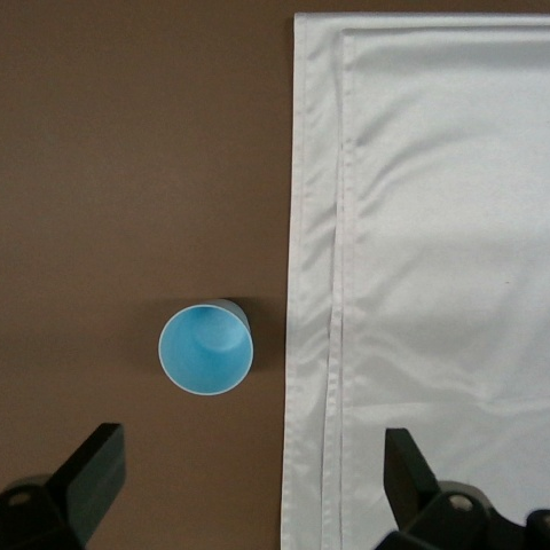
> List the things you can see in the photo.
There is a blue cup, a folded pale cloth, a brown surface and two black gripper fingers.
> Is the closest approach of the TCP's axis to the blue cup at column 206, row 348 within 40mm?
Nope.
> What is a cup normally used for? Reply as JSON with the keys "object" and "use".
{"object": "cup", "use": "holding drinks"}
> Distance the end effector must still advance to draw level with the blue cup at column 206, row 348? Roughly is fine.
The along-axis distance from the fingertips to the blue cup at column 206, row 348 works out to 275mm.
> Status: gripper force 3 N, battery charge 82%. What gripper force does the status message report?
The reported gripper force is 3 N.
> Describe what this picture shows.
A view from above shows a light blue cup on a brown surface beside a folded, shiny whitish cloth, with black gripper fingers at the bottom corners.
